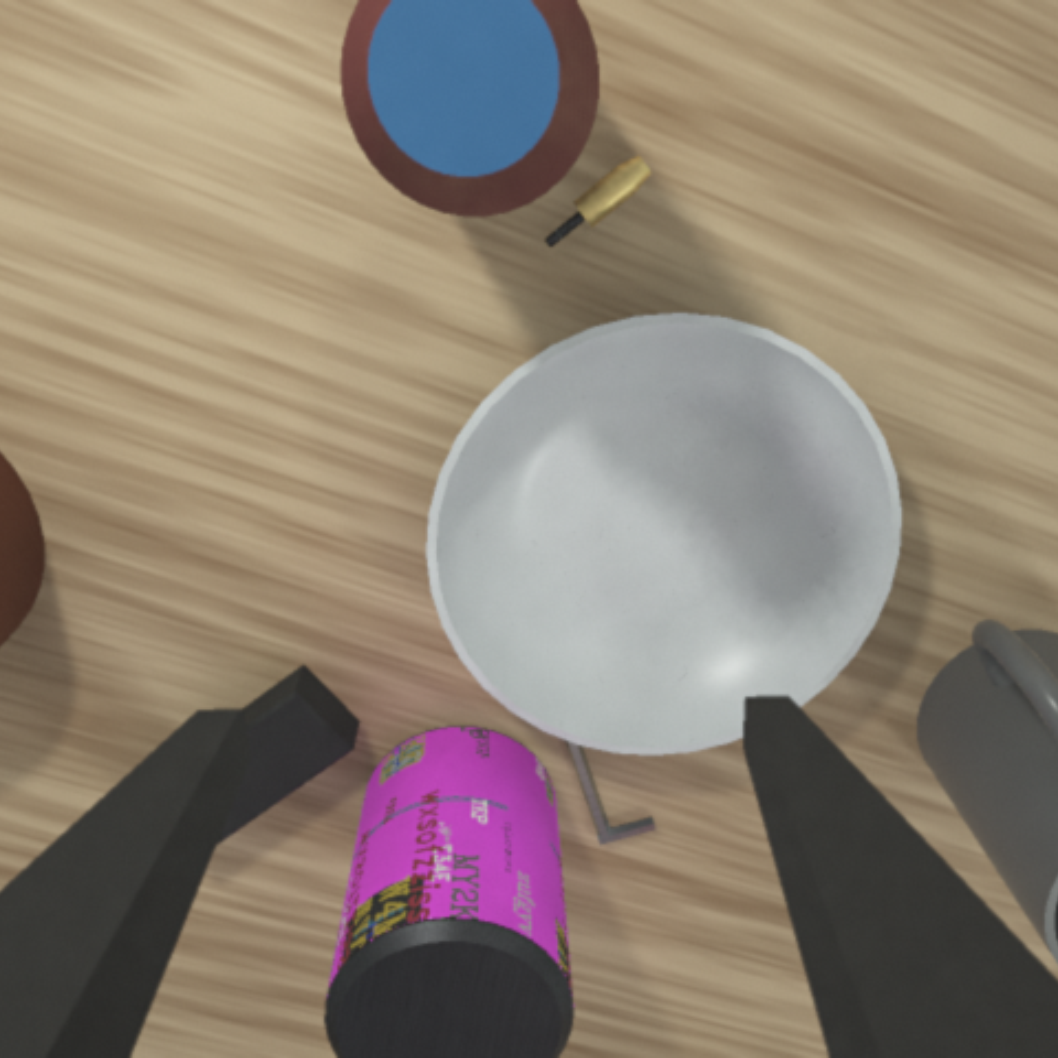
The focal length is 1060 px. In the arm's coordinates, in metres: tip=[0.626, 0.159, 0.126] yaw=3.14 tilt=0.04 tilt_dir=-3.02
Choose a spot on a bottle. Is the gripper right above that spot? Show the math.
Bottle: pixel (470, 98)
Spot straight below the gripper: (496, 417)
Error right in the picture ≈ 0.000 m
Error up in the picture ≈ 0.091 m
Picture right, in the arm's axes = (cos(yaw), sin(yaw)) = (cos(3.14), sin(3.14)) = (-1.000, 0.002)
Picture up, in the arm's axes = (-sin(yaw), cos(yaw)) = (-0.002, -1.000)
Move = error right · picture right + error up · picture up = 0.000 · (-1.000, 0.002) + 0.091 · (-0.002, -1.000) = (0.000, -0.091) m
Target = tip + move = (0.626, 0.159) + (0.000, -0.091) = (0.626, 0.068) m
Length of the move = √(0.000² + (-0.091)²) = 0.091 m
Lined up (within 0.02 m)? 0.091 ≥ 0.02, so no
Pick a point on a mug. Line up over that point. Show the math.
Mug: pixel (1048, 810)
Spot straight below the gripper: (496, 417)
Error right in the picture ≈ 0.164 m
Error up in the picture ≈ -0.114 m
Picture right, in the arm's axes = (cos(yaw), sin(yaw)) = (cos(3.14), sin(3.14)) = (-1.000, 0.002)
Picture up, in the arm's axes = (-sin(yaw), cos(yaw)) = (-0.002, -1.000)
Move = error right · picture right + error up · picture up = 0.164 · (-1.000, 0.002) + (-0.114) · (-0.002, -1.000) = (-0.164, 0.114) m
Target = tip + move = (0.626, 0.159) + (-0.164, 0.114) = (0.462, 0.273) m
Length of the move = √((-0.164)² + 0.114²) = 0.200 m
Lined up before the move (within 0.02 m)? 0.200 ≥ 0.02, so no
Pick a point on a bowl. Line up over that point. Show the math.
Bowl: pixel (662, 532)
Spot straight below the gripper: (496, 417)
Error right in the picture ≈ 0.056 m
Error up in the picture ≈ -0.050 m
Picture right, in the arm's axes = (cos(yaw), sin(yaw)) = (cos(3.14), sin(3.14)) = (-1.000, 0.002)
Picture up, in the arm's axes = (-sin(yaw), cos(yaw)) = (-0.002, -1.000)
Move = error right · picture right + error up · picture up = 0.056 · (-1.000, 0.002) + (-0.050) · (-0.002, -1.000) = (-0.056, 0.050) m
Target = tip + move = (0.626, 0.159) + (-0.056, 0.050) = (0.570, 0.209) m
Length of the move = √((-0.056)² + 0.050²) = 0.075 m
Lined up before the move (within 0.02 m)? 0.075 ≥ 0.02, so no
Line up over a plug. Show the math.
Plug: pixel (605, 197)
Spot straight below the gripper: (496, 417)
Error right in the picture ≈ 0.036 m
Error up in the picture ≈ 0.063 m
Picture right, in the arm's axes = (cos(yaw), sin(yaw)) = (cos(3.14), sin(3.14)) = (-1.000, 0.002)
Picture up, in the arm's axes = (-sin(yaw), cos(yaw)) = (-0.002, -1.000)
Move = error right · picture right + error up · picture up = 0.036 · (-1.000, 0.002) + 0.063 · (-0.002, -1.000) = (-0.036, -0.063) m
Target = tip + move = (0.626, 0.159) + (-0.036, -0.063) = (0.590, 0.096) m
Length of the move = √((-0.036)² + (-0.063)²) = 0.073 m
Lined up before the move (within 0.02 m)? 0.073 ≥ 0.02, so no
